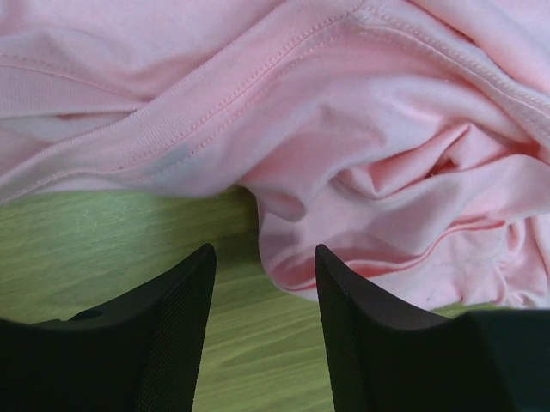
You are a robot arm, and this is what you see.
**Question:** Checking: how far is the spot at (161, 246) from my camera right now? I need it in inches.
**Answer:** Roughly 6.0in

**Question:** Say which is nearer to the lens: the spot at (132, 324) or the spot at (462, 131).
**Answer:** The spot at (132, 324)

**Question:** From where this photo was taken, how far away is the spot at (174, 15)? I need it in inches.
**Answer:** Roughly 4.7in

